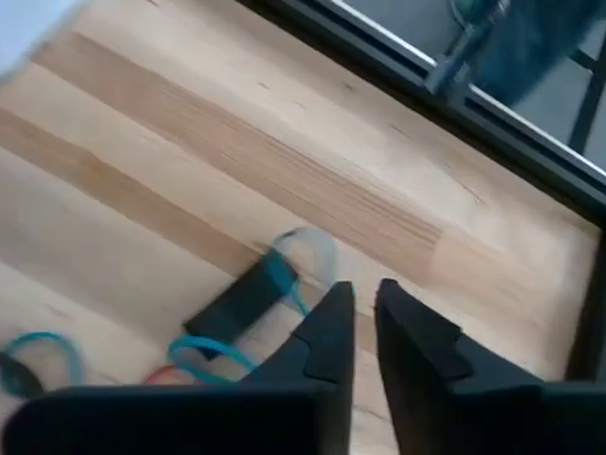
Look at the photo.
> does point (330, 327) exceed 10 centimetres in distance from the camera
No.
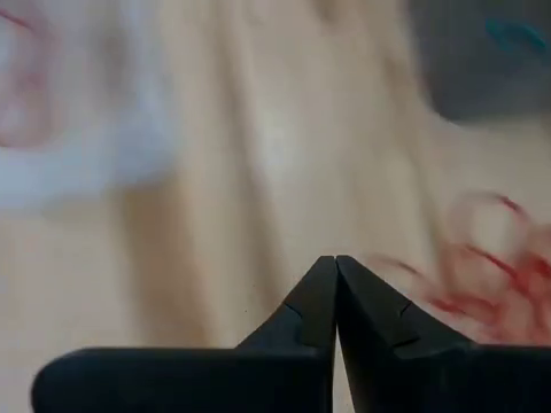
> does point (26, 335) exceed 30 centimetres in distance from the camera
No.
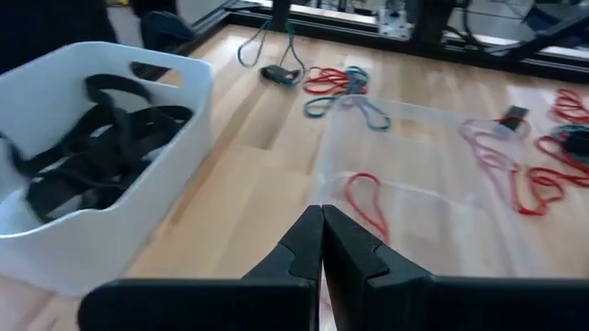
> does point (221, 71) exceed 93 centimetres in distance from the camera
No.
